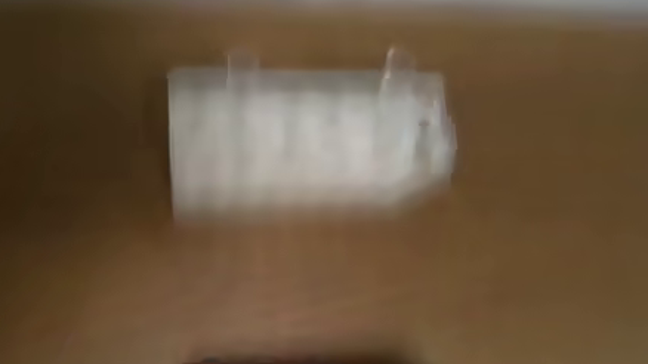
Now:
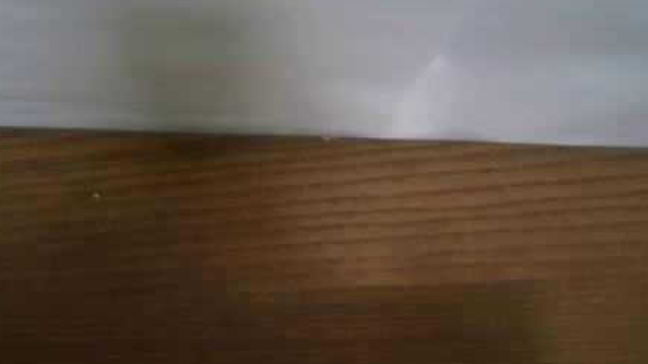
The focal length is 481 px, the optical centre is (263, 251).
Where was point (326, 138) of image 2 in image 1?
[269, 11]
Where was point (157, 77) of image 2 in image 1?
out of view
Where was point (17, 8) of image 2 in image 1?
out of view
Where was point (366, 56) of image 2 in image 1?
out of view
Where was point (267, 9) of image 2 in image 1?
out of view
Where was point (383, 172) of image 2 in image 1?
[303, 33]
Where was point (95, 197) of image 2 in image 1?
[135, 46]
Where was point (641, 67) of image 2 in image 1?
out of view
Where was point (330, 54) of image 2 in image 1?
out of view
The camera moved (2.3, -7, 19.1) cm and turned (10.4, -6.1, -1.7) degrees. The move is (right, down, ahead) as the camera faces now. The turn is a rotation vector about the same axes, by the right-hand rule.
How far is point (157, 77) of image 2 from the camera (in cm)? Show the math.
In image 1: out of view, so can't triangulate
Depth ≈ 21.4 cm
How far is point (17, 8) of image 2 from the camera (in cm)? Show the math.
In image 1: out of view, so can't triangulate
Depth ≈ 17.8 cm
